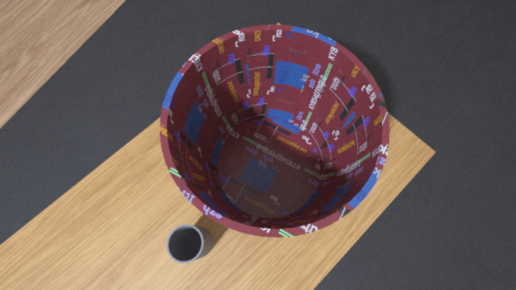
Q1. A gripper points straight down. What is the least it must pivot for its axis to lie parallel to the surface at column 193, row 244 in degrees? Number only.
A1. 90

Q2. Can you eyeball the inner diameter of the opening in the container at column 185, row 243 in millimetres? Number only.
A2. 30

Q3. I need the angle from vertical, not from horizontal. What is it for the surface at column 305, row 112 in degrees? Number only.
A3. 11

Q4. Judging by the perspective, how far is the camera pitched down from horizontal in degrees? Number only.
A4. 72

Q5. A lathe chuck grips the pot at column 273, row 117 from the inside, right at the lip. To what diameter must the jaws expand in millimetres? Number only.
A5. 151

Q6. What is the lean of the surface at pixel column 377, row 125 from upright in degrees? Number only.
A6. 1

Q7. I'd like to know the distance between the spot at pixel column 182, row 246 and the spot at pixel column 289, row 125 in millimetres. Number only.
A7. 184

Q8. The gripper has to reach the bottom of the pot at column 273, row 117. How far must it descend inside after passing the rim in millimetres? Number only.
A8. 138

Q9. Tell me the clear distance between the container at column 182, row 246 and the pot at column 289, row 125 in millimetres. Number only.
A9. 23

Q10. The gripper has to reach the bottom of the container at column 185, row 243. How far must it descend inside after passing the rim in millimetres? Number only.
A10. 56

